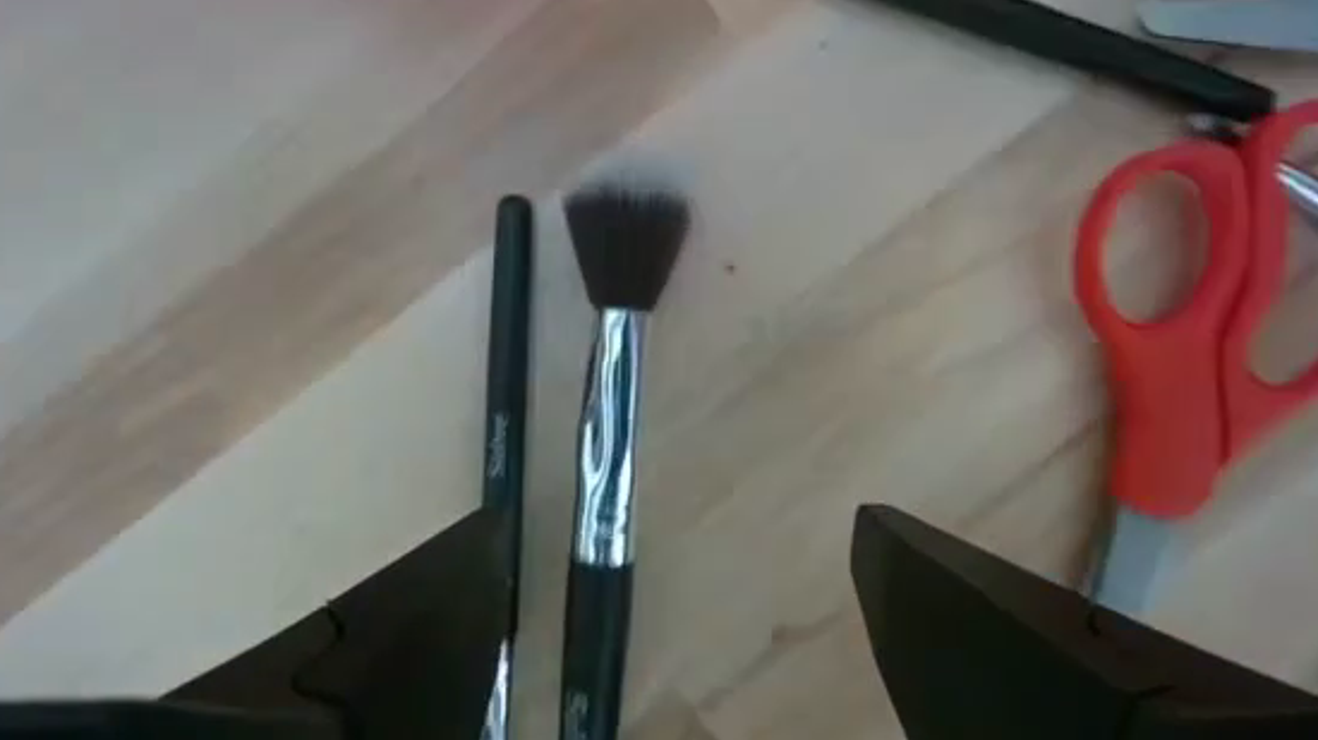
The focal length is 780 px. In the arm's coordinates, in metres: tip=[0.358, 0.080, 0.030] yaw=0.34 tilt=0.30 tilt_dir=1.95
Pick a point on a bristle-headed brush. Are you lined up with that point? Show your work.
Bristle-headed brush: at (609, 415)
Spot straight below the gripper: (680, 489)
Offset right in the picture: about -0.013 m
Offset up in the picture: about 0.014 m
Picture right, in the arm's axes = (cos(yaw), sin(yaw)) = (cos(0.34), sin(0.34)) = (0.943, 0.333)
Picture up, in the arm's axes = (-sin(yaw), cos(yaw)) = (-0.333, 0.943)
Move = offset right * picture right + offset up * picture up = -0.013 * (0.943, 0.333) + 0.014 * (-0.333, 0.943) = (-0.017, 0.009) m
Goal = tip + move = (0.358, 0.080) + (-0.017, 0.009) = (0.341, 0.089) m
Distance to move = sqrt((-0.017)^2 + 0.009^2) = 0.019 m
Lined up (within 0.02 m)? 0.019 < 0.02, so yes
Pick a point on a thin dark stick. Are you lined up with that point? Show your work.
Thin dark stick: at (502, 370)
Spot straight below the gripper: (680, 489)
Offset right in the picture: about -0.032 m
Offset up in the picture: about 0.022 m
Picture right, in the arm's axes = (cos(yaw), sin(yaw)) = (cos(0.34), sin(0.34)) = (0.943, 0.333)
Picture up, in the arm's axes = (-sin(yaw), cos(yaw)) = (-0.333, 0.943)
Move = offset right * picture right + offset up * picture up = -0.032 * (0.943, 0.333) + 0.022 * (-0.333, 0.943) = (-0.038, 0.010) m
Goal = tip + move = (0.358, 0.080) + (-0.038, 0.010) = (0.320, 0.090) m
Distance to move = sqrt((-0.038)^2 + 0.010^2) = 0.039 m
Lined up (within 0.02 m)? 0.039 >= 0.02, so no
